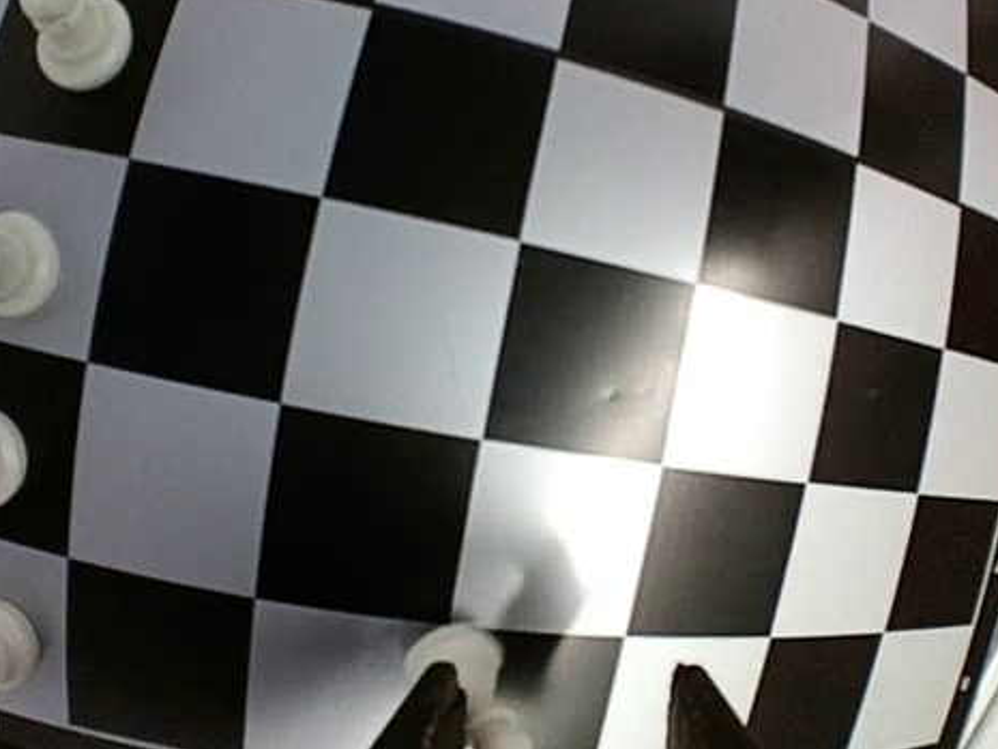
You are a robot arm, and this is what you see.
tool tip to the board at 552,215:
73 mm
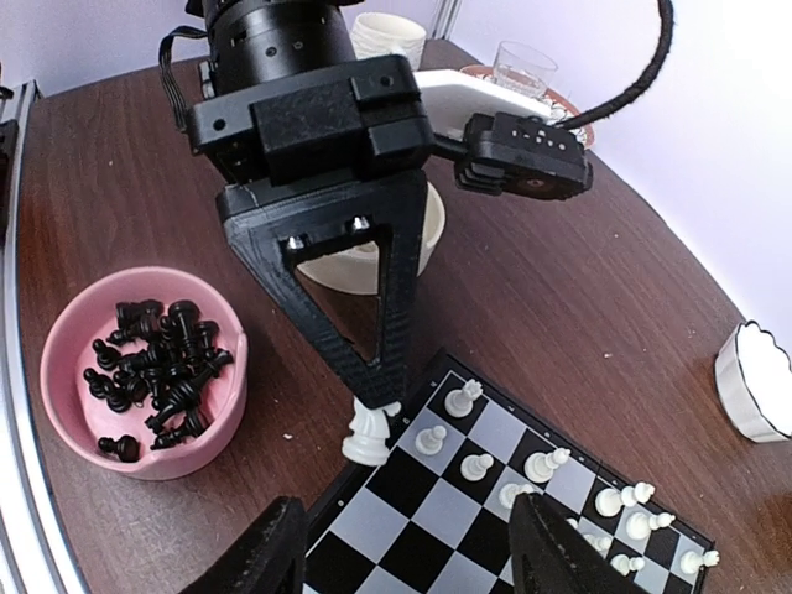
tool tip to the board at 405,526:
133 mm
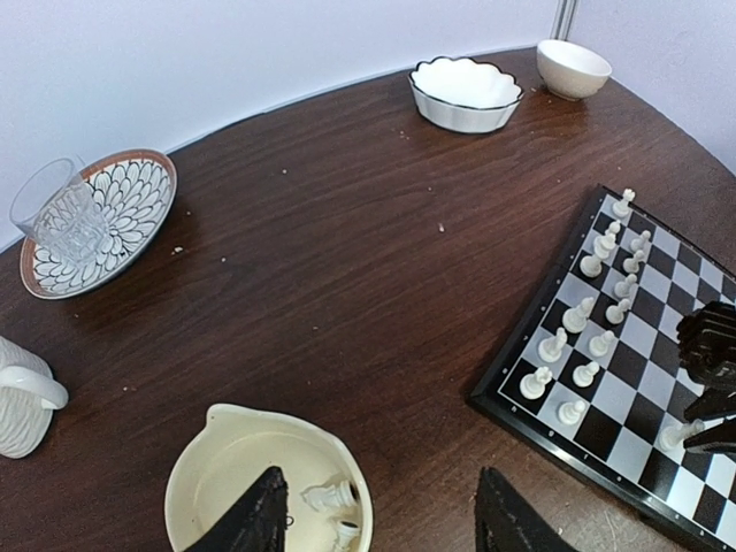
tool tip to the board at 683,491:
264 mm
